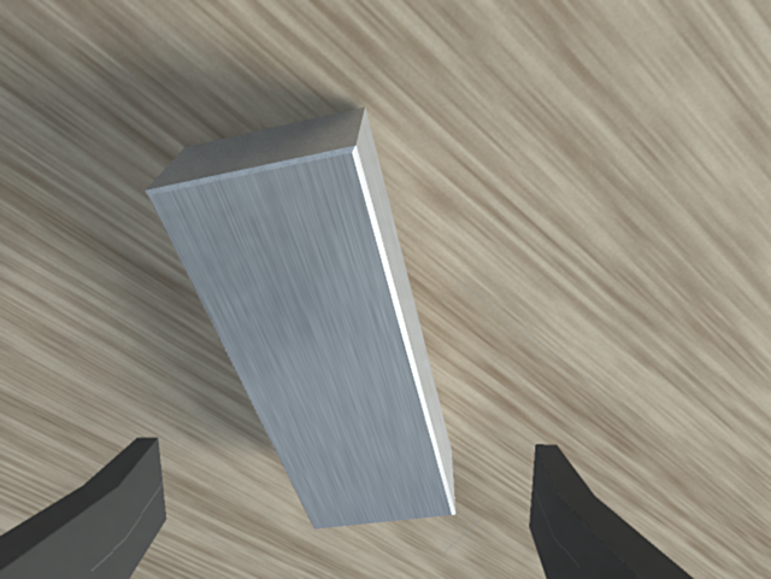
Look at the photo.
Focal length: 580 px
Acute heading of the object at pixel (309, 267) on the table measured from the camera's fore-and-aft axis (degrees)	17 degrees
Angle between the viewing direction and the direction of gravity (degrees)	34 degrees
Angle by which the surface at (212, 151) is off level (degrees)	90 degrees
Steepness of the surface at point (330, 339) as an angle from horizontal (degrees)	0 degrees
